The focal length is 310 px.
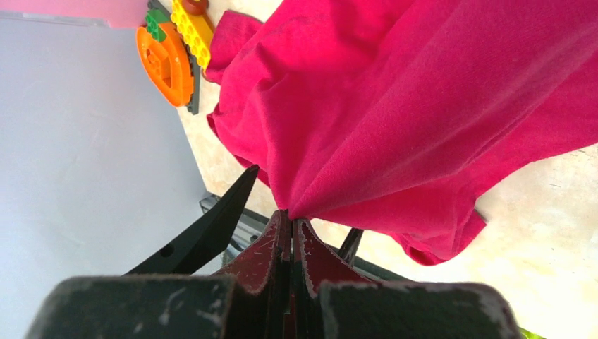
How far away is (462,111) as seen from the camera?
0.437 feet

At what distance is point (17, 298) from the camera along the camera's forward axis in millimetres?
506

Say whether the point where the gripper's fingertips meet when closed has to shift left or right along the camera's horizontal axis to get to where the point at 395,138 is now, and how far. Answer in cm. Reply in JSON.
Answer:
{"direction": "right", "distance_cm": 4.6}

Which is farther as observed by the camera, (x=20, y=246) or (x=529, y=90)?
(x=20, y=246)

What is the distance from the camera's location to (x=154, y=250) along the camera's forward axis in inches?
25.41

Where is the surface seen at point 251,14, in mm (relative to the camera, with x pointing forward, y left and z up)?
(313, 49, 162)

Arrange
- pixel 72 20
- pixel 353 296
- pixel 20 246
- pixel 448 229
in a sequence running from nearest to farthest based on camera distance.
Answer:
pixel 353 296 → pixel 448 229 → pixel 72 20 → pixel 20 246

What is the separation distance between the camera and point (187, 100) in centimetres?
47.6

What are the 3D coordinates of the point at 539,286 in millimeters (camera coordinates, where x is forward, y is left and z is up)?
(217, -173, -83)

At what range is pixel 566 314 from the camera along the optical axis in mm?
211

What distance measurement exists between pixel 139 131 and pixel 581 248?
0.644m

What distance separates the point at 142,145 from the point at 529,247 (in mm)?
618

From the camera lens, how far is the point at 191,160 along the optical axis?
671 millimetres

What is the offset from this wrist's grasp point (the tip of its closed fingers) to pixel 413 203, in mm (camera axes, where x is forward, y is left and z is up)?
(39, -75, 1)

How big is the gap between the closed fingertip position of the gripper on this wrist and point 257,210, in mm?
363

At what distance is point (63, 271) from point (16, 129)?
255 millimetres

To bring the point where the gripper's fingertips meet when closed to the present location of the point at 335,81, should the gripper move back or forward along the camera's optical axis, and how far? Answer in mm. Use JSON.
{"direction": "forward", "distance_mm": 95}

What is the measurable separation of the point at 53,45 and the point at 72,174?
0.213 meters

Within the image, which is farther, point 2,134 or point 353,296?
point 2,134

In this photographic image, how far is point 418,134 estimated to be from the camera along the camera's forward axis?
0.442 feet

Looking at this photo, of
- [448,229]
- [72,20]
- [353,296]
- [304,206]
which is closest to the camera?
[353,296]

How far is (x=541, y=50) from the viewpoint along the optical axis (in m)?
0.125

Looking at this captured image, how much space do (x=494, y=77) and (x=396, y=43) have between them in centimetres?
10.1

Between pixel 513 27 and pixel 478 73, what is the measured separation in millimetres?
21

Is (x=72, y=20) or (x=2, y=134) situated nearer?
(x=72, y=20)

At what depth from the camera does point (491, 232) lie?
0.226 meters

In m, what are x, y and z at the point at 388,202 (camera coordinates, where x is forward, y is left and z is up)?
(0.177, -0.051, -0.018)
